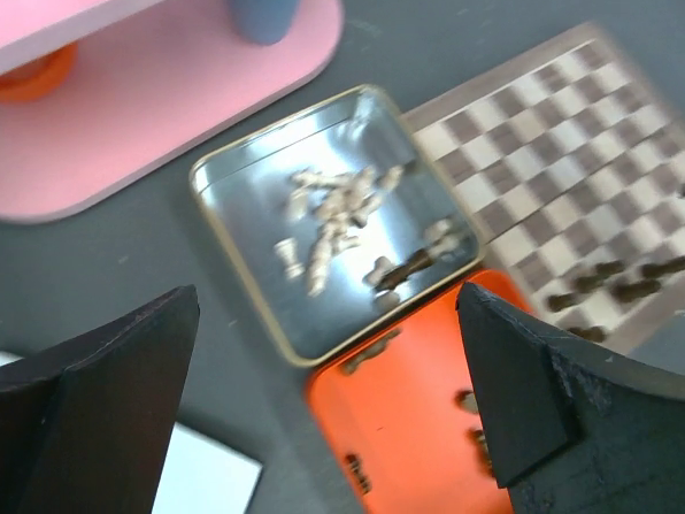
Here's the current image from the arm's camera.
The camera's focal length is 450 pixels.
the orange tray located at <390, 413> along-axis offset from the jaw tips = 0.045m
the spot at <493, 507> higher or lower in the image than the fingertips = lower
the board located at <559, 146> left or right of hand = right
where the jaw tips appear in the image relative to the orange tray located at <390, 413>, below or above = above
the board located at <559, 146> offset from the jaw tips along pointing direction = 0.270m
